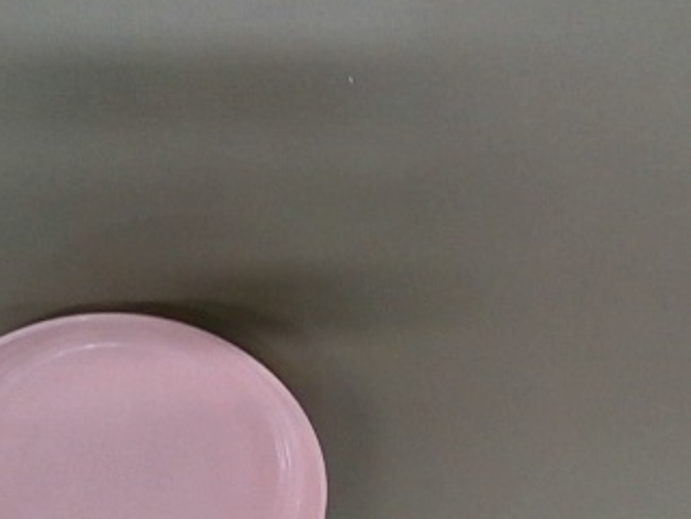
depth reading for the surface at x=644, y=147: 15.3 inches.
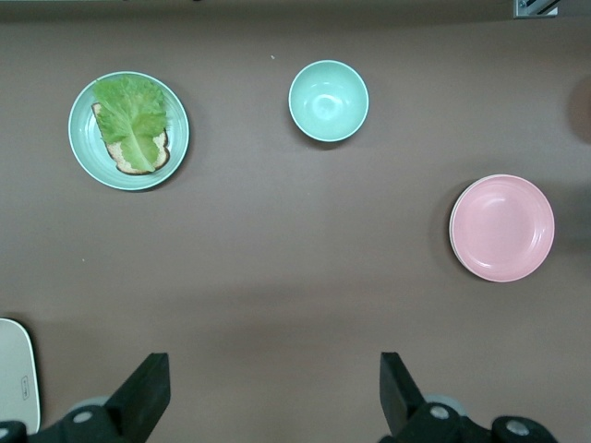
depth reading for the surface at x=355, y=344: 26.6 inches.
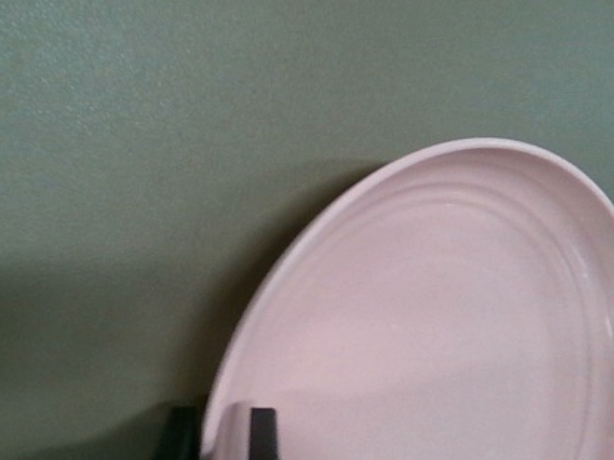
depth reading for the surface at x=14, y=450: 5.5 inches.
